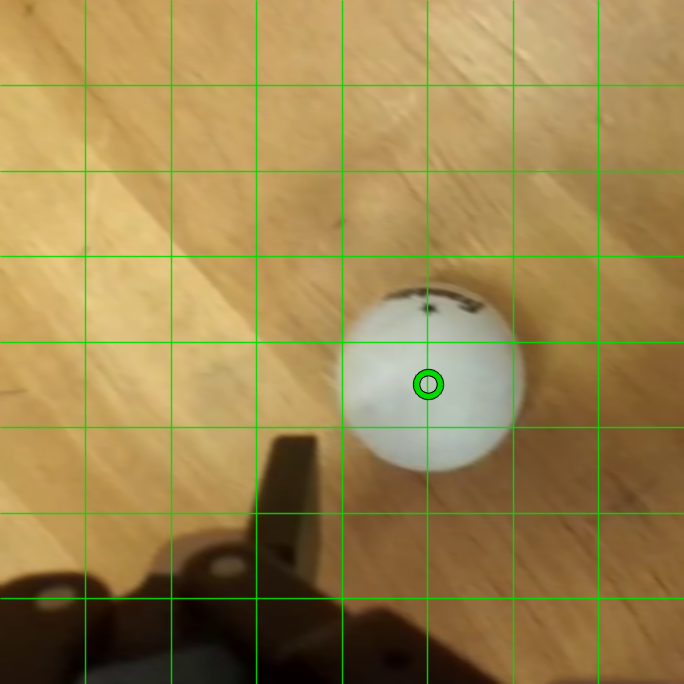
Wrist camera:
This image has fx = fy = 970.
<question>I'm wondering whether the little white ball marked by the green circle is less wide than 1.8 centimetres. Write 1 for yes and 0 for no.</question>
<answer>0</answer>
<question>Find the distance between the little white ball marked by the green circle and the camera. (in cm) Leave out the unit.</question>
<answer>19.0</answer>
